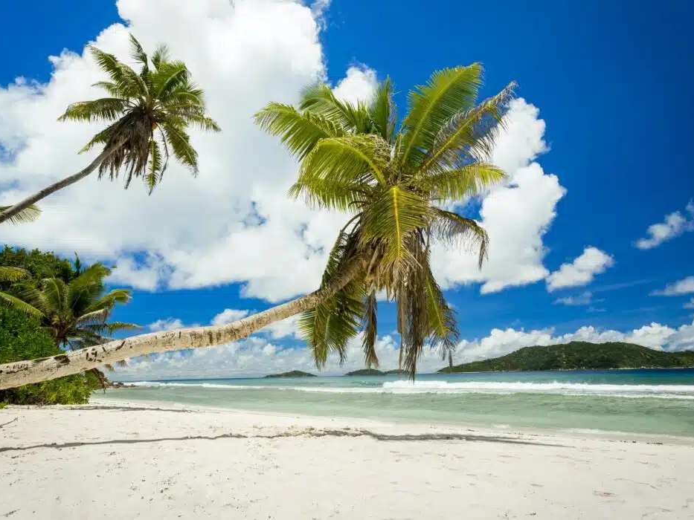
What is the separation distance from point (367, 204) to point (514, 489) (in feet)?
19.6

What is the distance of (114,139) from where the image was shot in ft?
38.2

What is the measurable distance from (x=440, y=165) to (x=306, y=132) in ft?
9.16

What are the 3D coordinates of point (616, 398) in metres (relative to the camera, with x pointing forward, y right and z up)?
(17.65, 11.12, -5.71)

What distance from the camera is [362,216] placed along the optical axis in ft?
28.2

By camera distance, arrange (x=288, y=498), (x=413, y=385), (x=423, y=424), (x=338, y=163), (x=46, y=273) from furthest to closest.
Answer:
(x=413, y=385) > (x=46, y=273) > (x=423, y=424) > (x=338, y=163) > (x=288, y=498)

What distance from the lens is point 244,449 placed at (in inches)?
233

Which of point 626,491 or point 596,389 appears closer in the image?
point 626,491

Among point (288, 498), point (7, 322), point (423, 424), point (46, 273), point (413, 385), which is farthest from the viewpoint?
point (413, 385)

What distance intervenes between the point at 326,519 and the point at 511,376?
6113 centimetres

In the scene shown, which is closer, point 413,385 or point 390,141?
point 390,141

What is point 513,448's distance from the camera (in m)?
6.44

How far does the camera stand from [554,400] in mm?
17041

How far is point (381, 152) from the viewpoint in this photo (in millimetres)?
7992

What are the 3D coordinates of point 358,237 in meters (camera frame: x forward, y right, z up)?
(8.76, 0.23, 0.47)

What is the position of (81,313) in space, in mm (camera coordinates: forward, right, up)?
(21365, -13160, -2661)

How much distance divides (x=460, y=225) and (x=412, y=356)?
2940 millimetres

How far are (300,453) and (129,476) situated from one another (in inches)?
82.8

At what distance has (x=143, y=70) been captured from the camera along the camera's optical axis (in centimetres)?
1246

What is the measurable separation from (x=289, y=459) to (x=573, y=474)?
3.29 m

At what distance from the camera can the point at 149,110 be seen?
12.3 m

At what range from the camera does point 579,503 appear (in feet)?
12.3

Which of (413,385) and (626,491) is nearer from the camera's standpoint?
(626,491)
